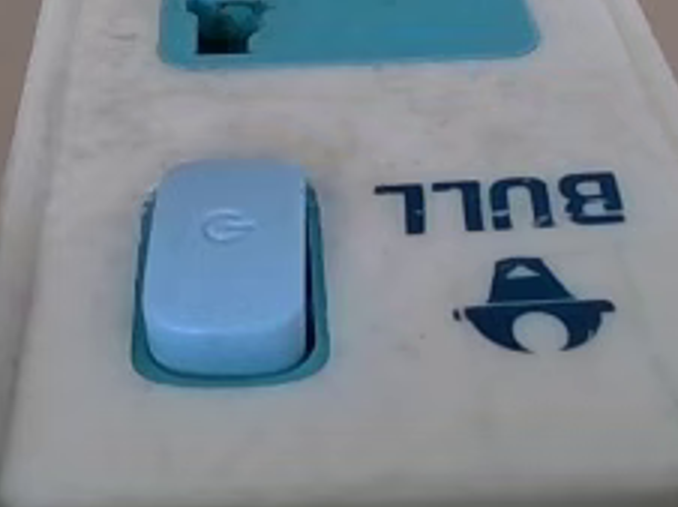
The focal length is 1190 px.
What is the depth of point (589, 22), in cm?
10.3
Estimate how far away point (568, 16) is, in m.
0.10
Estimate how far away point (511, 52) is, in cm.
10.0
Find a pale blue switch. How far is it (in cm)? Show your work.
Position in the image: (223, 271)
Edge pixels: (139, 270), (316, 270)
Apparent size = 316 - 139 = 177 px
Real size ~ 1.1 cm
Depth = focal length * real size / apparent size = 1190 * 1.1 / 177 = 7.4 cm
